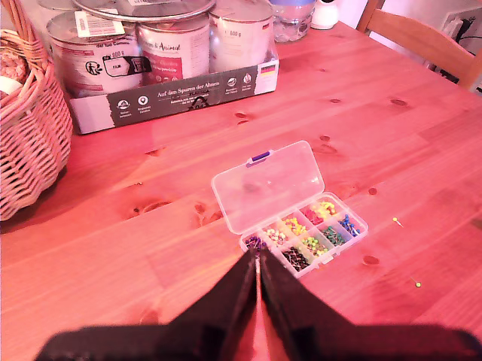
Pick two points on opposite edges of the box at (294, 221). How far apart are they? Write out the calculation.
Real size ≈ 12.8 cm
Opposite edges: (250, 158), (323, 263)
Size in the image = √((323 - 250)² + (263 - 158)²) = 128 px
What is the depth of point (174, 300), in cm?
30.1
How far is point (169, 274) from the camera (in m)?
0.319
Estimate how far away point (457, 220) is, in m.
0.394
